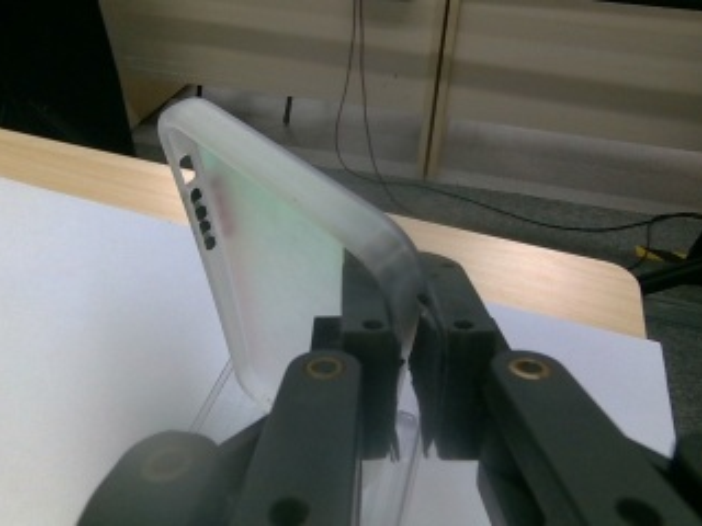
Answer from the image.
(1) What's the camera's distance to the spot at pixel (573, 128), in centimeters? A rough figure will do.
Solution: Looks like 137 cm.
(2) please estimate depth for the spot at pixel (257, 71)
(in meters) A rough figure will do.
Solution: Around 1.50 m.
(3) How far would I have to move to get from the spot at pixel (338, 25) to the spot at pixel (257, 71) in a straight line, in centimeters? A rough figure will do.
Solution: My estimate is 32 cm.
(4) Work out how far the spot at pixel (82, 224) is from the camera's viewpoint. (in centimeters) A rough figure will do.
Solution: About 42 cm.
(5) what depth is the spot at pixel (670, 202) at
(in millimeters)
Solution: Looks like 1593 mm.
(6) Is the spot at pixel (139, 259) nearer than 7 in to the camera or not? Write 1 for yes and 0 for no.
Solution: 0
